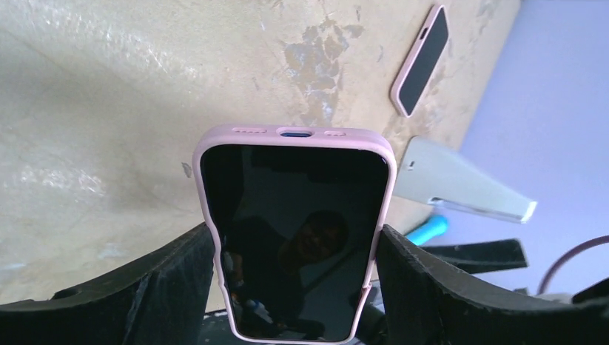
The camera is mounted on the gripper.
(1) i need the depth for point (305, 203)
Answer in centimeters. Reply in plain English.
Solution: The depth at point (305, 203) is 12.4 centimeters.
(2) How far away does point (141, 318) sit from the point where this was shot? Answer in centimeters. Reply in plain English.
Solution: The distance from the camera to point (141, 318) comes out to 8.0 centimeters.
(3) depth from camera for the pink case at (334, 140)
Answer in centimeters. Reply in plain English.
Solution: Along the camera's viewing axis, the pink case at (334, 140) is 10.7 centimeters out.
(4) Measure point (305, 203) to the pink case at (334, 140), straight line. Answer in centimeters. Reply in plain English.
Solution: Measured point to point, point (305, 203) and the pink case at (334, 140) are 3.1 centimeters apart.
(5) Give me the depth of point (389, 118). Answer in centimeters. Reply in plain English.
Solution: The distance between the lens and point (389, 118) is 45.7 centimeters.
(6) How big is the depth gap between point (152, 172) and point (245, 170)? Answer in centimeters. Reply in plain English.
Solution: Relative to the camera, point (152, 172) is deeper than point (245, 170) by 11.7 centimeters.
